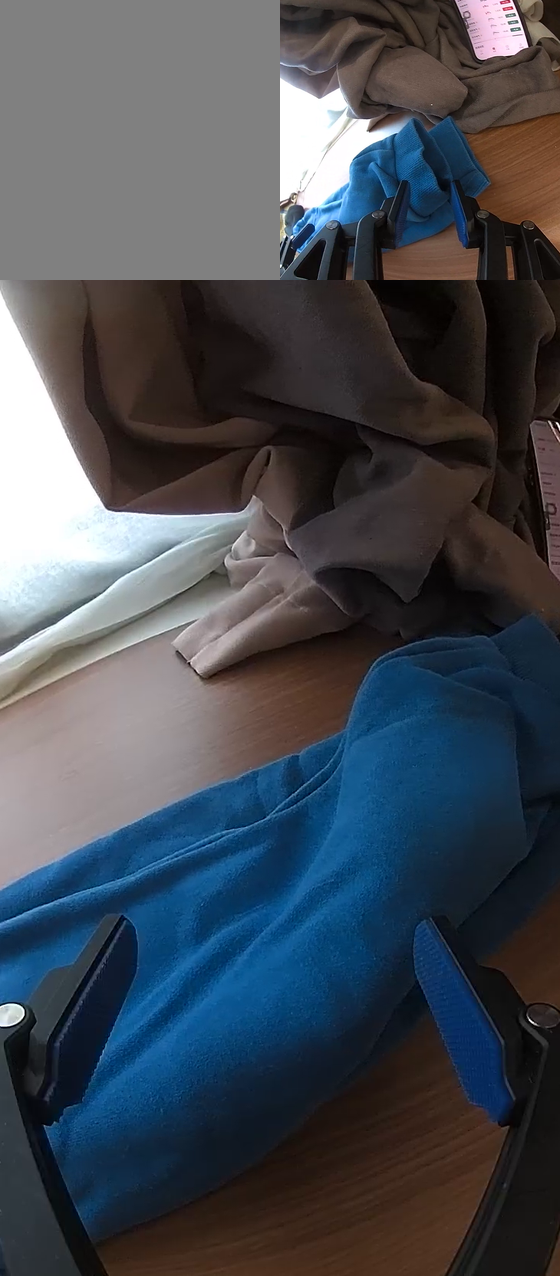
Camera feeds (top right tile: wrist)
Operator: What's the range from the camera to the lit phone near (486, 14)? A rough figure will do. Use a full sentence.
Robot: The lit phone near (486, 14) is at a depth of 0.12 m.
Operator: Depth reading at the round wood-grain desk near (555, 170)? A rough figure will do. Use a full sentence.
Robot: The round wood-grain desk near (555, 170) has a depth from the camera of 0.09 m.
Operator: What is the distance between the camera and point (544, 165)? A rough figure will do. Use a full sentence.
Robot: Seen from the camera, point (544, 165) lies at a depth of 0.09 m.
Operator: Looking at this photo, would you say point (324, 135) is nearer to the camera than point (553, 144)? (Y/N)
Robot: N
